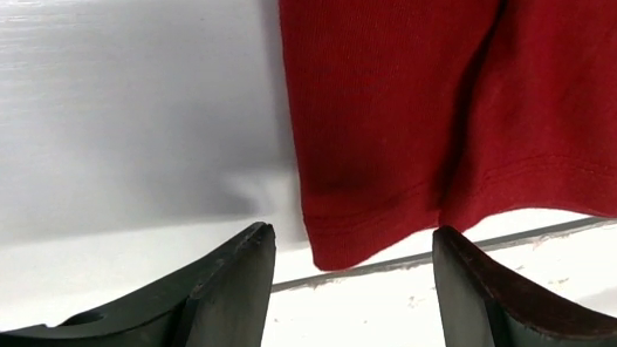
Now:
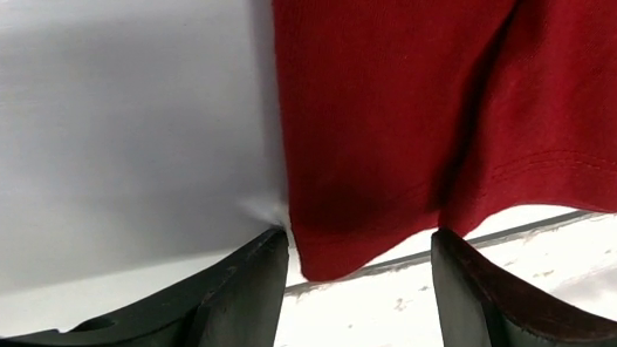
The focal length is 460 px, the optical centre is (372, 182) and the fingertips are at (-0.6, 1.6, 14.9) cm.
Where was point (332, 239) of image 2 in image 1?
[339, 231]
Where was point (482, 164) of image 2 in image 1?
[474, 166]
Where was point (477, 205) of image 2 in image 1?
[471, 204]
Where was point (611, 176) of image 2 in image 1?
[605, 180]
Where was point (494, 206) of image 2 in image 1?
[492, 207]
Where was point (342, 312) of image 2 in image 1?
[357, 306]
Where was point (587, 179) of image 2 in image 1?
[582, 183]
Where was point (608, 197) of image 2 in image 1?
[604, 201]
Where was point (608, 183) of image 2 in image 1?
[602, 187]
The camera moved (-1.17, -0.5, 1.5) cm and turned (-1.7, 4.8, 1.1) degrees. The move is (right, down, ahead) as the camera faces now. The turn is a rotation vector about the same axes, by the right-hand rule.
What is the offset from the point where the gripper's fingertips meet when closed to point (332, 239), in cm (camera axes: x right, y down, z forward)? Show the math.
Same point in image 1: (339, 231)
Lens distortion: small
Without the rotation = (339, 231) rotated by (1.7, -4.8, -1.1) degrees = (301, 219)
Disparity in x = 301 − 332 = -31 px
Pixels from centre = 301 − 372 = -71 px
Depth = (focal length × move right − pixels from centre × move ahead) ÷ disparity = (460 × (-1.17) − (-71) × 1.5) ÷ (-31) = (-538.2 − (-106.5)) ÷ (-31) = -431.7 ÷ (-31) = 13.9 cm
Right of the camera = (x − centre x) × depth ÷ focal length = (332 − 372) × 13.9 ÷ 460 = -1.2 cm
Down from the camera = (y − centre y) × depth ÷ focal length = (239 − 182) × 13.9 ÷ 460 = 1.7 cm
Offset = (right, down, depth) − fingertips = (-1.2, 1.7, 13.9) − (-0.6, 1.6, 14.9) = (-0.6, 0.1, -1.0) cm
Between the fingers? yes
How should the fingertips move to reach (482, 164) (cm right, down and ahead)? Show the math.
Same point in image 1: (474, 166)
Lens distortion: small
Without the rotation = (474, 166) rotated by (1.7, -4.8, -1.1) degrees = (434, 151)
Disparity in x = 434 − 482 = -48 px
Pixels from centre = 434 − 372 = 62 px
Depth = (focal length × move right − pixels from centre × move ahead) ÷ disparity = (460 × (-1.17) − 62 × 1.5) ÷ (-48) = (-538.2 − 93) ÷ (-48) = -631.2 ÷ (-48) = 13.2 cm
Right of the camera = (x − centre x) × depth ÷ focal length = (482 − 372) × 13.2 ÷ 460 = 3.2 cm
Down from the camera = (y − centre y) × depth ÷ focal length = (164 − 182) × 13.2 ÷ 460 = -0.5 cm
Offset = (right, down, depth) − fingertips = (3.2, -0.5, 13.2) − (-0.6, 1.6, 14.9) = (3.8, -2.1, -1.7) cm
Between the fingers? no
